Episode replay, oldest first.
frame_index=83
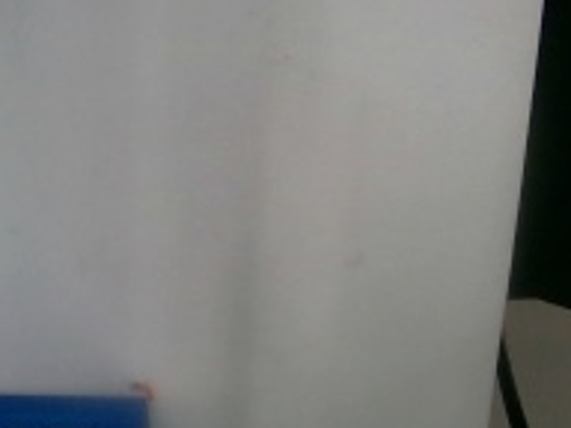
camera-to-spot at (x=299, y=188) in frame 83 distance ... 24 cm
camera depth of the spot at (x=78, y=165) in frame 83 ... 23 cm
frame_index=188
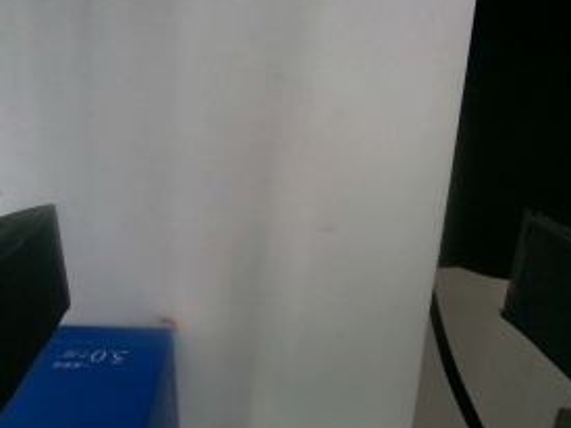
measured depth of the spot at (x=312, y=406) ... 27 cm
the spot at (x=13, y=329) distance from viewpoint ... 7 cm
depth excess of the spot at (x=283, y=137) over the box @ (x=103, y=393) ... 3 cm
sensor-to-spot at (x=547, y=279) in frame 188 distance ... 9 cm
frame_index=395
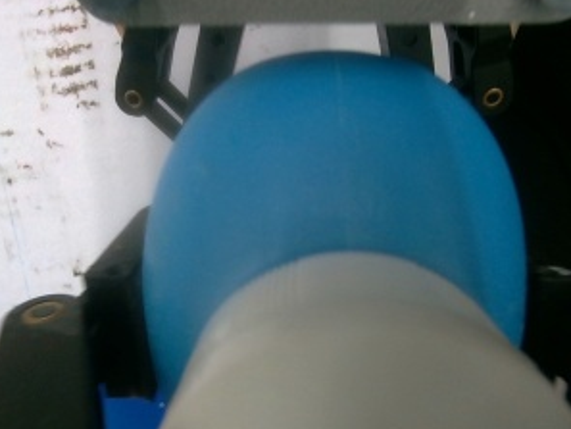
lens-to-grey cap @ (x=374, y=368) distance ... 5 cm
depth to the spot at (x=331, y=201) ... 8 cm
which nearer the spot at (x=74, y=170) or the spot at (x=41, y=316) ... the spot at (x=41, y=316)
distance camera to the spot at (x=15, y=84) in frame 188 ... 20 cm
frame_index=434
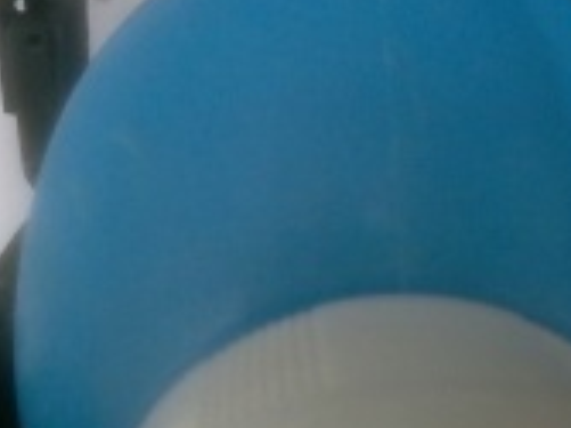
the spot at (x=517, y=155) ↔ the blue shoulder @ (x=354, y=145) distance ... 2 cm
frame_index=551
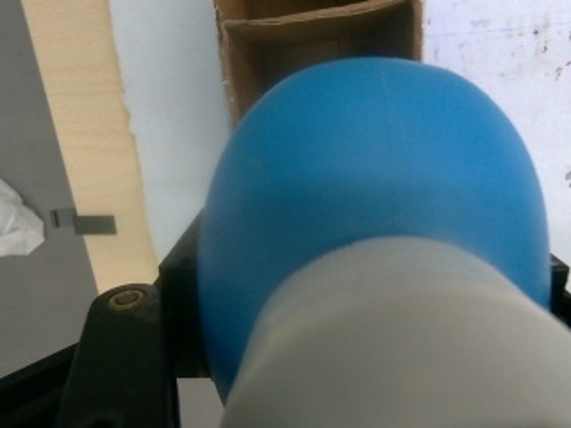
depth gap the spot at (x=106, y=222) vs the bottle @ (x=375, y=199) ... 34 cm
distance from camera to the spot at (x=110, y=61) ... 37 cm
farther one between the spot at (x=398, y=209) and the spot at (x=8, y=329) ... the spot at (x=8, y=329)
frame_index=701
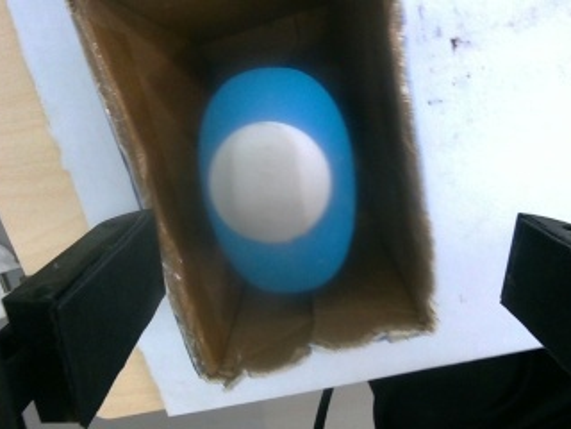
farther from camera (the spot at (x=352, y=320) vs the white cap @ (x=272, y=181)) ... the spot at (x=352, y=320)
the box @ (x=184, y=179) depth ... 17 cm
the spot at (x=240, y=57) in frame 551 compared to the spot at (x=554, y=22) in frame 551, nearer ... the spot at (x=240, y=57) in frame 551
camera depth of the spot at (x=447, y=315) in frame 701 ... 32 cm
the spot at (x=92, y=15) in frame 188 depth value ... 20 cm
